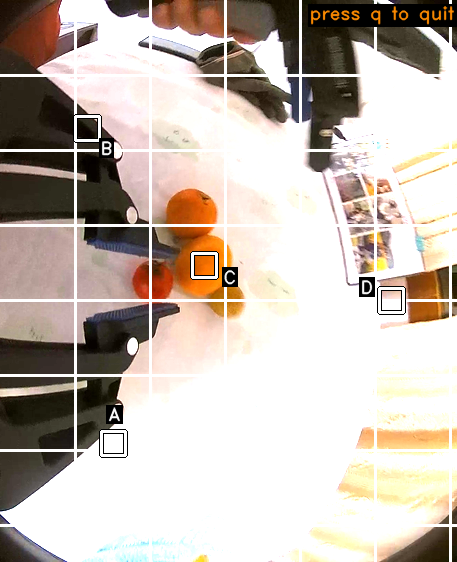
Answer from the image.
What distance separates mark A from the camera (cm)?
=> 10.1
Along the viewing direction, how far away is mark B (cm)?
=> 4.8
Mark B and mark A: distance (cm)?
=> 17.6
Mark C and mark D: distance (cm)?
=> 69.9
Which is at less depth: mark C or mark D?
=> mark C
